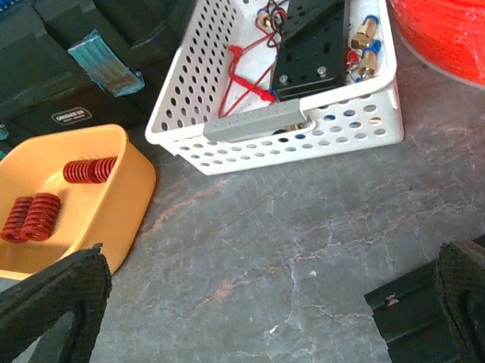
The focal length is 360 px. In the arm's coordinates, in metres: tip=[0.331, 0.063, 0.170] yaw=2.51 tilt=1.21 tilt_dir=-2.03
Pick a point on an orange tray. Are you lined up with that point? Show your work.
Orange tray: pixel (102, 213)
Where the gripper would land if lowered vertically: (383, 360)
Gap right in the picture ≈ -0.209 m
Gap up in the picture ≈ 0.116 m
Picture right, in the arm's axes = (cos(yaw), sin(yaw)) = (cos(2.51), sin(2.51)) = (-0.807, 0.590)
Picture up, in the arm's axes = (-sin(yaw), cos(yaw)) = (-0.590, -0.807)
Move = gap right × picture right + gap up × picture up = -0.209 × (-0.807, 0.590) + 0.116 × (-0.590, -0.807) = (0.100, -0.217) m
New position = tip + move = (0.331, 0.063) + (0.100, -0.217) = (0.431, -0.154) m
Distance to move = √(0.100² + (-0.217)²) = 0.239 m
Lined up (within 0.02 m)? 0.239 ≥ 0.02, so no
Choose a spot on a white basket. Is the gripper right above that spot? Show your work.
White basket: pixel (355, 116)
Where the gripper would land if lowered vertically: (383, 360)
Gap right in the picture ≈ 0.020 m (as if seen from straight overhead; perspective puts the point's pixel left of the landing spot)
Gap up in the picture ≈ 0.141 m
Picture right, in the arm's axes = (cos(yaw), sin(yaw)) = (cos(2.51), sin(2.51)) = (-0.807, 0.590)
Picture up, in the arm's axes = (-sin(yaw), cos(yaw)) = (-0.590, -0.807)
Move = gap right × picture right + gap up × picture up = 0.020 × (-0.807, 0.590) + 0.141 × (-0.590, -0.807) = (-0.099, -0.102) m
New position = tip + move = (0.331, 0.063) + (-0.099, -0.102) = (0.232, -0.039) m
Distance to move = √((-0.099)² + (-0.102)²) = 0.142 m
Lined up (within 0.02 m)? 0.142 ≥ 0.02, so no
